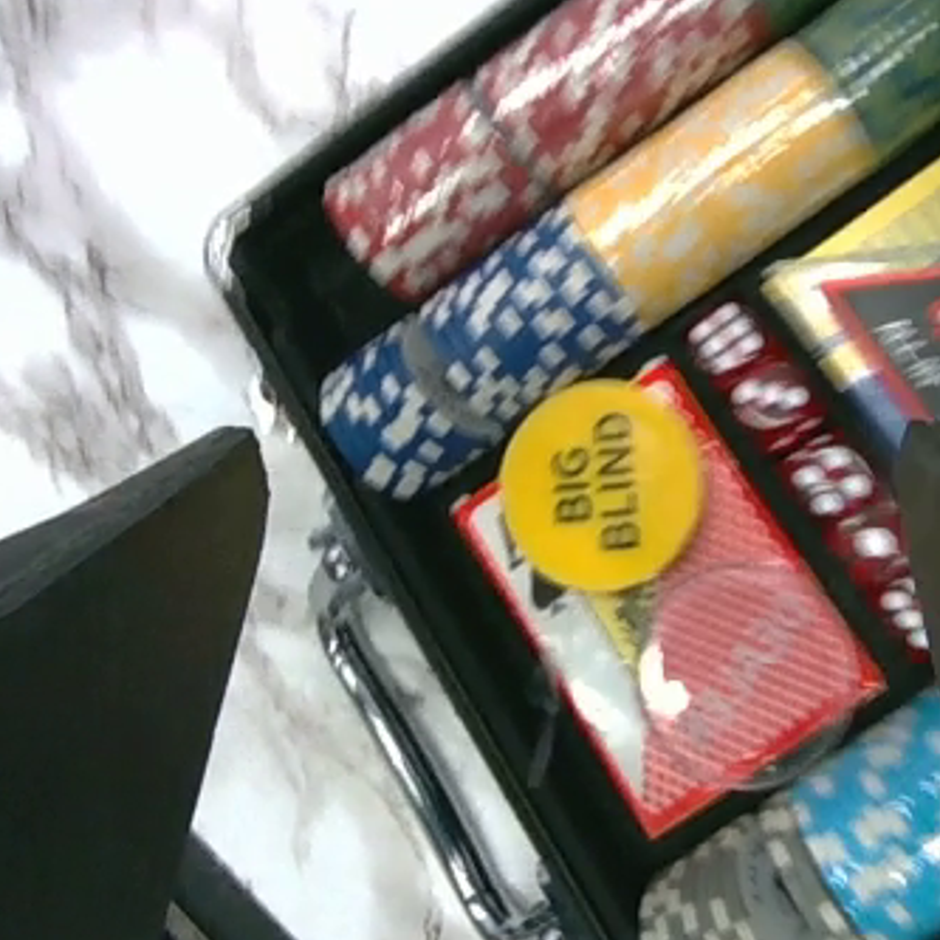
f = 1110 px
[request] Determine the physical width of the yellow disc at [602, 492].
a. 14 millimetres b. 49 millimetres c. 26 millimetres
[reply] b.
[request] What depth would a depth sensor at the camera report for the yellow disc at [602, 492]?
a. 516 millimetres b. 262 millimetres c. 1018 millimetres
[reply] b.
